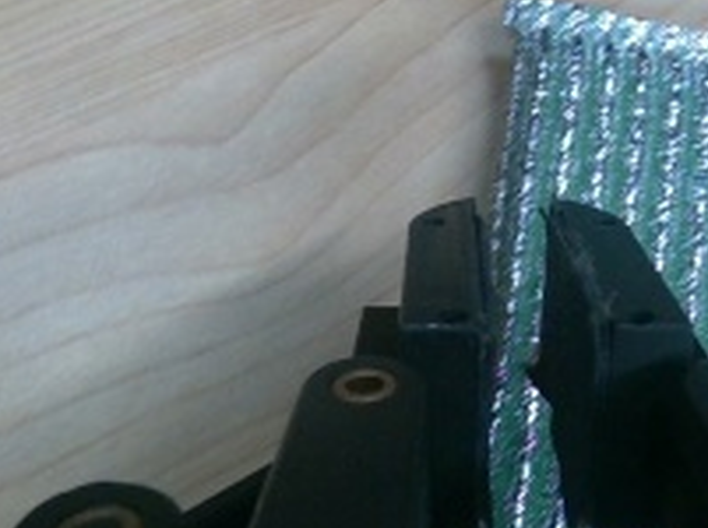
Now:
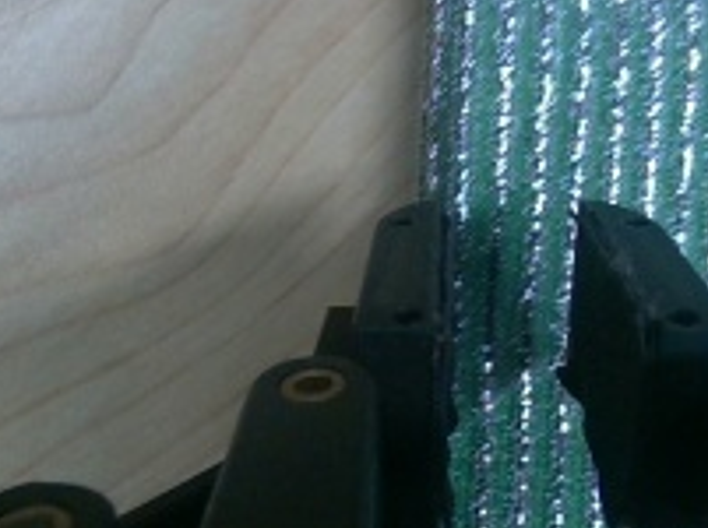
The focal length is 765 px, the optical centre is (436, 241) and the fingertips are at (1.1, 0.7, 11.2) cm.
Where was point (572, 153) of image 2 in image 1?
[626, 196]
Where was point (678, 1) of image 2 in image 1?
out of view
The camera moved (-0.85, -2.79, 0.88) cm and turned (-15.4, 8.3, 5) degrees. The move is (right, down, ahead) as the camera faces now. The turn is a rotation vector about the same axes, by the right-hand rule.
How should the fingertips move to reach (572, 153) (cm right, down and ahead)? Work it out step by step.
In image 1: (626, 196)
Lens distortion: small
With the camera's turn undone = (626, 196) rotated by (15.4, -8.3, -5) degrees = (504, -28)
Disparity in y = -28 - 153 = -181 px
Pixels from centre = -28 - 241 = -269 px
Depth = (focal length × move down - pixels from centre × move ahead) / disparity = (765 × (-2.79) - (-269) × 0.88) / (-181) = (-2134.35 - (-236.72)) / (-181) = -1897.63 / (-181) = 10.5 cm
Right of the camera = (x - centre x) × depth / focal length = (572 - 436) × 10.5 / 765 = 1.9 cm
Down from the camera = (y - centre y) × depth / focal length = (153 - 241) × 10.5 / 765 = -1.2 cm
Offset = (right, down, depth) - fingertips = (1.9, -1.2, 10.5) - (1.1, 0.7, 11.2) = (0.8, -1.9, -0.7) cm
Between the fingers? no
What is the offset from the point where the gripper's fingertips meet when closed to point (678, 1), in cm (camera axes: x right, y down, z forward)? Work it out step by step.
In image 1: out of view, so can't triangulate
Estimated depth ≈ 11.6 cm
Right of the camera = (x - centre x) × depth / focal length = (678 - 436) × 11.6 / 765 = 3.7 cm
Down from the camera = (y - centre y) × depth / focal length = (1 - 241) × 11.6 / 765 = -3.6 cm
Offset = (right, down, depth) - fingertips = (3.7, -3.6, 11.6) - (1.1, 0.7, 11.2) = (2.6, -4.3, 0.4) cm
Between the fingers? no
